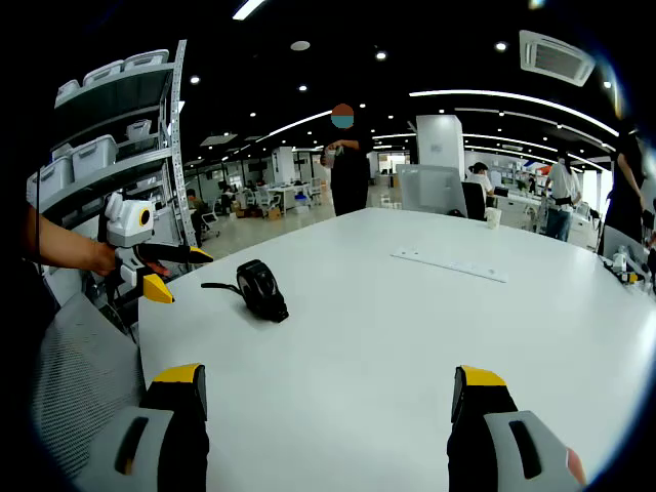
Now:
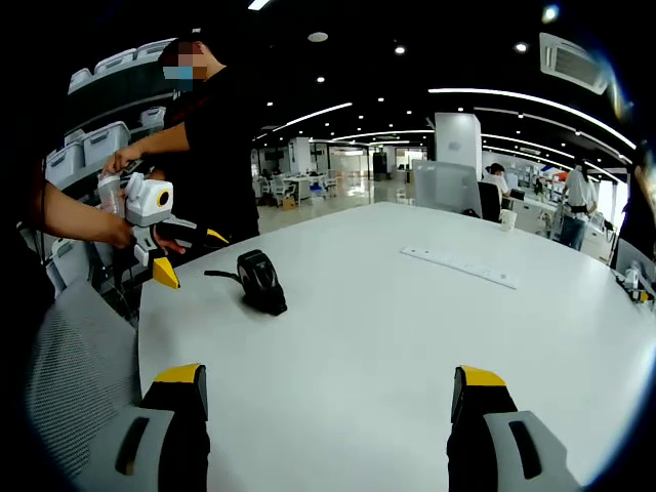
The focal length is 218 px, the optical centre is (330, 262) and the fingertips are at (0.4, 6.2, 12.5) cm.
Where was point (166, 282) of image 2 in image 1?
[158, 298]
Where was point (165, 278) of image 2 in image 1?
[157, 294]
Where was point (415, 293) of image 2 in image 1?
[410, 293]
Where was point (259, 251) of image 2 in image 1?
[258, 261]
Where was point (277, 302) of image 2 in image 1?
[278, 310]
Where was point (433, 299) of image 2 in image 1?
[427, 297]
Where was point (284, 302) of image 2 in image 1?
[286, 309]
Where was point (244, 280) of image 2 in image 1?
[245, 290]
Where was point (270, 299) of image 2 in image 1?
[271, 307]
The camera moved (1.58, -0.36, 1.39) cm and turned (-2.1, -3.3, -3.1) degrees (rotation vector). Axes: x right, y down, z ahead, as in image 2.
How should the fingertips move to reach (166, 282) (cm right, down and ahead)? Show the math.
In image 1: (158, 298)
Lens distortion: too large to triangulate
Estimated depth ≈ 21.9 cm
Right of the camera ≈ -20.8 cm
Down from the camera ≈ 2.6 cm
Offset = (right, down, depth) − fingertips = (-20.8, 2.6, 21.9) − (0.4, 6.2, 12.5) = (-21.2, -3.6, 9.4) cm
Between the fingers? no
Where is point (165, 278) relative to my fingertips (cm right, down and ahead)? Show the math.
In image 1: (157, 294)
Lens distortion: too large to triangulate
Estimated depth ≈ 21.8 cm
Right of the camera ≈ -20.9 cm
Down from the camera ≈ 2.0 cm
Offset = (right, down, depth) − fingertips = (-20.9, 2.0, 21.8) − (0.4, 6.2, 12.5) = (-21.3, -4.2, 9.3) cm
Between the fingers? no
